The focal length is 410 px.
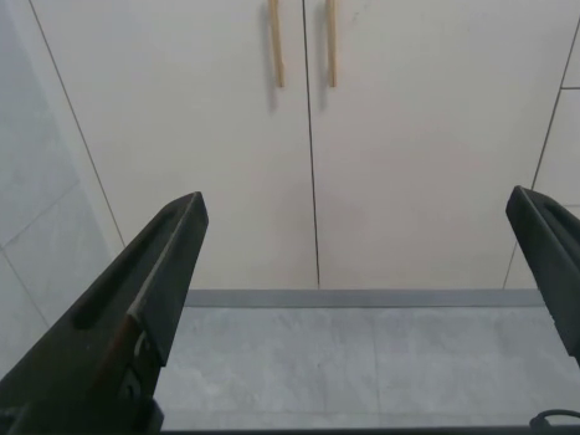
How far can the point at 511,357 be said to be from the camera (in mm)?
855

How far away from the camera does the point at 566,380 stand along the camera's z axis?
79.9 centimetres

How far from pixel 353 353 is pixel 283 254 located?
0.280 metres

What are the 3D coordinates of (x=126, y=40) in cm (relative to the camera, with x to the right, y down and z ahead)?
(-25.1, -27.3, 64.9)

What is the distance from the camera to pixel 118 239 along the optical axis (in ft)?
2.858

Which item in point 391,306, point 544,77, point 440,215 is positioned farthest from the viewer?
point 391,306

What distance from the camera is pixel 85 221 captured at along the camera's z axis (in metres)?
0.810

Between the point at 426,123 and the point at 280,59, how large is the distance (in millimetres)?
268

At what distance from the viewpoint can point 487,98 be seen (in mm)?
644

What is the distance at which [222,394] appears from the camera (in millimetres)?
862

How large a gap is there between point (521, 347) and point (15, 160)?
104.0 centimetres

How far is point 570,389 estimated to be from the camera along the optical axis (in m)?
0.785

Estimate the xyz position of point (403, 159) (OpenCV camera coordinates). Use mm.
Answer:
(207, -105, 724)

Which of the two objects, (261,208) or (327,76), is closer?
(327,76)

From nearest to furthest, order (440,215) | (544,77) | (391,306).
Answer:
(544,77) < (440,215) < (391,306)

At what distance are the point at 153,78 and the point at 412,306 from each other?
75.6 cm

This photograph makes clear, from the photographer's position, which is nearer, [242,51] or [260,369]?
[242,51]

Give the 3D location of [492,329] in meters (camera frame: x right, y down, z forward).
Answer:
(0.480, 0.267, 0.911)

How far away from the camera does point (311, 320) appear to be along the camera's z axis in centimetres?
98.9

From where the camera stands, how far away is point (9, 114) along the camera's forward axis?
0.637 m

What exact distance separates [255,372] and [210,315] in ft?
0.667

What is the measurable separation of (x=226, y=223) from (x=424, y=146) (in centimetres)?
41.3

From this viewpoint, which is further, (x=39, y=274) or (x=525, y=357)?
(x=525, y=357)
